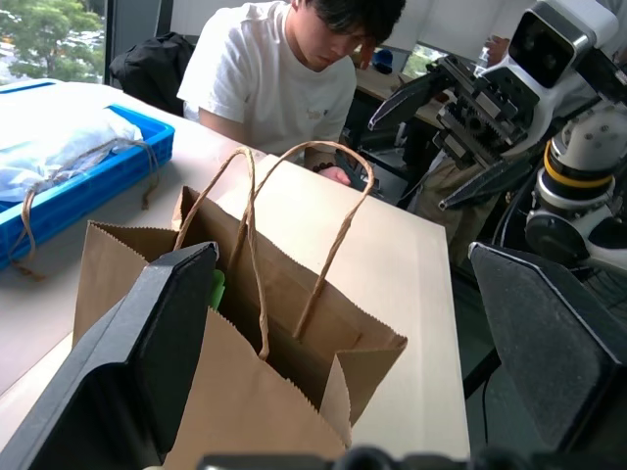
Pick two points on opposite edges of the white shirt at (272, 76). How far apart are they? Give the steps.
Real size ≈ 40.0 cm
Endpoints: (198, 45), (349, 108)
Apparent size = √((349 - 198)² + (108 - 45)²) = 164 px
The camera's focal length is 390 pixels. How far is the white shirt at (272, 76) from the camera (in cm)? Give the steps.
Depth = focal length · real size / apparent size = 390 · 40.0 / 164 = 95.1 cm
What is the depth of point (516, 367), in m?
0.08
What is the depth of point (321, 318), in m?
0.25
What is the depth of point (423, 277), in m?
0.59
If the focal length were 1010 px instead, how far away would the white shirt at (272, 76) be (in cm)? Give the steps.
Depth = focal length · real size / apparent size = 1010 · 40.0 / 164 = 246.3 cm
